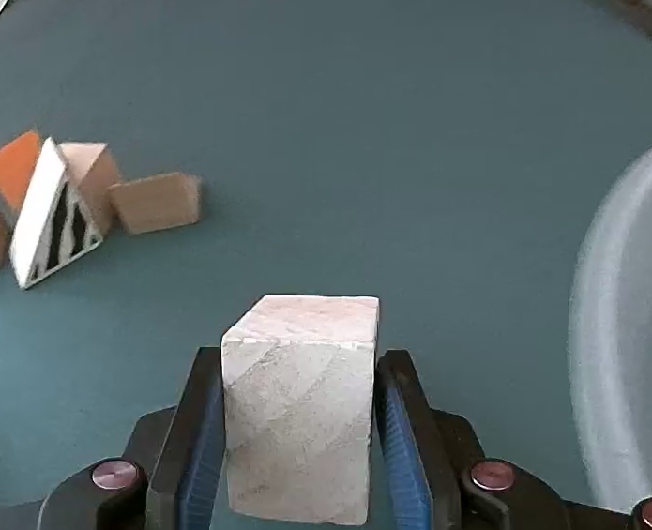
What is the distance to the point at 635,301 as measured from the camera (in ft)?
0.52

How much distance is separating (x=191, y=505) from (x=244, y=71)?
0.27 metres

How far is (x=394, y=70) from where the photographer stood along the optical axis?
29.1 centimetres

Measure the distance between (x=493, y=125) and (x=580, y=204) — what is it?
0.198 ft

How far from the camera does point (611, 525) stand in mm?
74

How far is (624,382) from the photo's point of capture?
12.8 cm

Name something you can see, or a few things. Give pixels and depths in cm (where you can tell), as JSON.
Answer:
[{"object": "clear tub", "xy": [626, 217]}, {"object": "pale wooden cube", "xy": [302, 409], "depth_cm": 11.2}]

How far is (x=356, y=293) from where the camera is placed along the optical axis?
199 mm

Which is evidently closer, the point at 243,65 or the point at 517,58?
the point at 517,58

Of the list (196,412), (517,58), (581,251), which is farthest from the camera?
(517,58)

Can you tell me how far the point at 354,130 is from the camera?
260 mm

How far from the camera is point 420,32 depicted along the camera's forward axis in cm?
31.6

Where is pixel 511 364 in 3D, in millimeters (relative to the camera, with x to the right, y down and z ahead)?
(58, 31, 173)

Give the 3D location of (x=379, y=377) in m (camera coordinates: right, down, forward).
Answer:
(0.011, 0.023, 0.116)

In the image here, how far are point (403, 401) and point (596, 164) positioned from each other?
173 mm

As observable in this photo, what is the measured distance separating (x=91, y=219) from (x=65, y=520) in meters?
0.18

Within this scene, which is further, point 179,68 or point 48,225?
point 179,68

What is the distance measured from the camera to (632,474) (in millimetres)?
111
